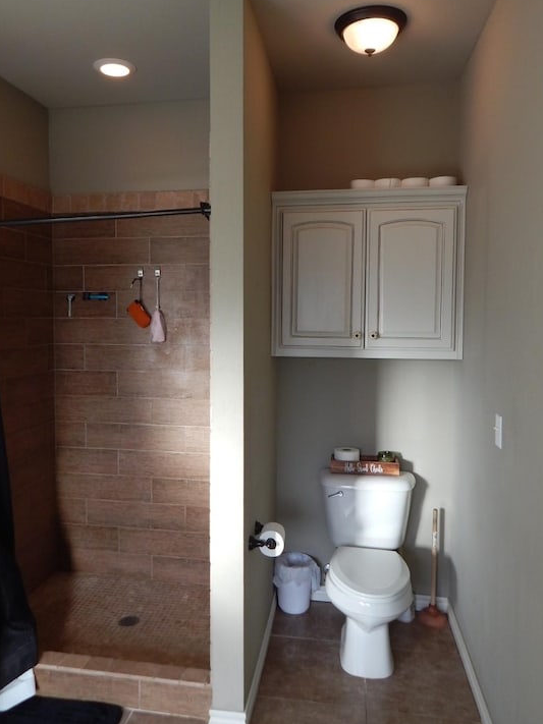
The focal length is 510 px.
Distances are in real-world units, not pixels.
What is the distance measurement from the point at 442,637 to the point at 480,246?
1.80 meters

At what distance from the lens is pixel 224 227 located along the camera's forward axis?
1.70m

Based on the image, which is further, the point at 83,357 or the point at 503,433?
the point at 83,357

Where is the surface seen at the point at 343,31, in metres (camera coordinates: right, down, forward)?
(0.28, -1.27, 1.90)

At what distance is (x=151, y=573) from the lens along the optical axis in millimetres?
2790

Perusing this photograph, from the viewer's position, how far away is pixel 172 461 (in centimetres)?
273

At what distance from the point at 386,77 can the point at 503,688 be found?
2527 millimetres

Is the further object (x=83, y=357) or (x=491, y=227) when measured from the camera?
(x=83, y=357)

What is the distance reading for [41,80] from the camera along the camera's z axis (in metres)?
2.34

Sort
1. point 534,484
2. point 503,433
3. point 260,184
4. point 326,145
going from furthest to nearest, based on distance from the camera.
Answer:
point 326,145, point 260,184, point 503,433, point 534,484

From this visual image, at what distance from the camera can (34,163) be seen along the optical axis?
2589 millimetres

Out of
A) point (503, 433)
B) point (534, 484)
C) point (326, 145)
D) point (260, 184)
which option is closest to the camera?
point (534, 484)

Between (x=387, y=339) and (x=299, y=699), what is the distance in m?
1.52

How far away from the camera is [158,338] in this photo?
261 centimetres

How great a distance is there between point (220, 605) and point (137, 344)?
140cm

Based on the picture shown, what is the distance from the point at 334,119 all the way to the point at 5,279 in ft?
5.98

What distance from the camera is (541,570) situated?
138 centimetres

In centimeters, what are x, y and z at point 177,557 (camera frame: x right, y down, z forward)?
(-51, 105, 276)

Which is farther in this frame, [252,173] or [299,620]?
[299,620]

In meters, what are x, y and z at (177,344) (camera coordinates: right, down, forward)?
(-0.50, -0.09, 2.67)

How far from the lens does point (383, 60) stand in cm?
224

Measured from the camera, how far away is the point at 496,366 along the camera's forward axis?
1807 mm

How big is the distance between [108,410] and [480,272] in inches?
77.5
